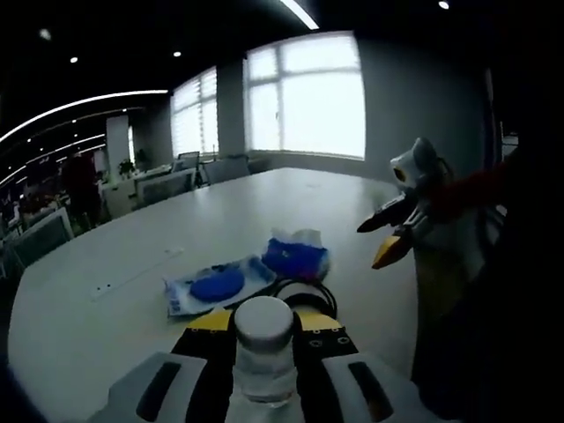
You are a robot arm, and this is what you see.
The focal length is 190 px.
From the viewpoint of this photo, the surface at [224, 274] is 37.6 centimetres away.
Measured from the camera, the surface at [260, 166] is 283.6 centimetres away.
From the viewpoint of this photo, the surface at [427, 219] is 19.2 centimetres away.
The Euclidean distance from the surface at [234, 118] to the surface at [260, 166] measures 102.6 centimetres.
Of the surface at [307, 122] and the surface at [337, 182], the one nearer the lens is the surface at [337, 182].
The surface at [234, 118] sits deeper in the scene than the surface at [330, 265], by 240.2 centimetres.
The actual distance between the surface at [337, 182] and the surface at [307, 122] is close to 157.2 centimetres.
